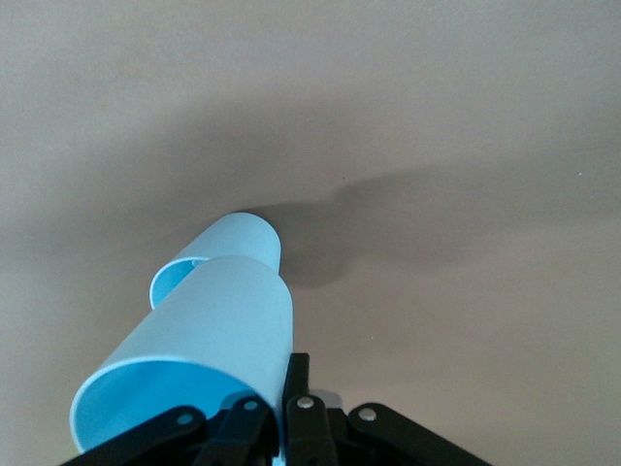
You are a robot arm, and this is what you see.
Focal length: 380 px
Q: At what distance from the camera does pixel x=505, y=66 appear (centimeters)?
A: 22.0 cm
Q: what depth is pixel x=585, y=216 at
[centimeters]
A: 25.7 cm
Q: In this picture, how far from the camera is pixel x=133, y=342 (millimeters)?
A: 119 mm
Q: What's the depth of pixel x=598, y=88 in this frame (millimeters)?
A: 219 mm
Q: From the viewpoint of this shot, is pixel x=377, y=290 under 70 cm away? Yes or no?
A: Yes
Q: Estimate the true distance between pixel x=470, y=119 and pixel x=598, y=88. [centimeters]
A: 7.2 cm
